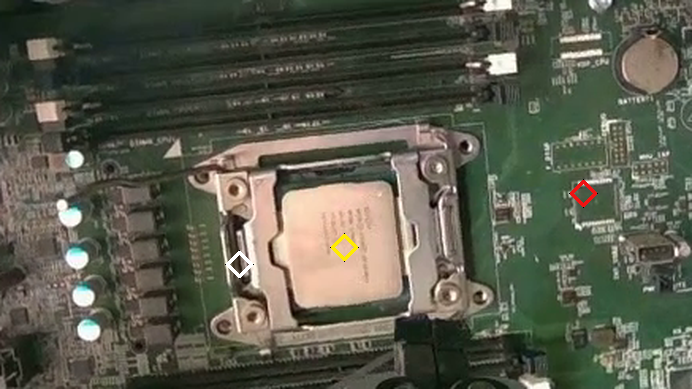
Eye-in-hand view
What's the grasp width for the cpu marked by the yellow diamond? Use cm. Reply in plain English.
Just about 4.4 centimeters.
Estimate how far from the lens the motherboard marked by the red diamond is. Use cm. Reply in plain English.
23.0 centimeters, roughly.
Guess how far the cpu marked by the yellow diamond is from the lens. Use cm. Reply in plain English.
Roughly 22.0 centimeters.
